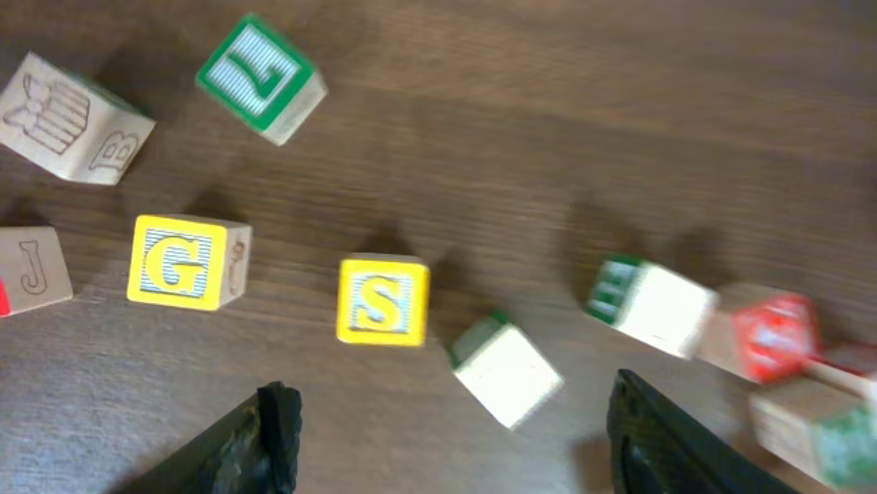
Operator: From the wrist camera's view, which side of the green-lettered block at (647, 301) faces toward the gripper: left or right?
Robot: left
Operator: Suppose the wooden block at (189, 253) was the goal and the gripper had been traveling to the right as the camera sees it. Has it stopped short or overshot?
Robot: overshot
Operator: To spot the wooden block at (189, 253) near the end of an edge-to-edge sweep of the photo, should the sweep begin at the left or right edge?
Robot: right
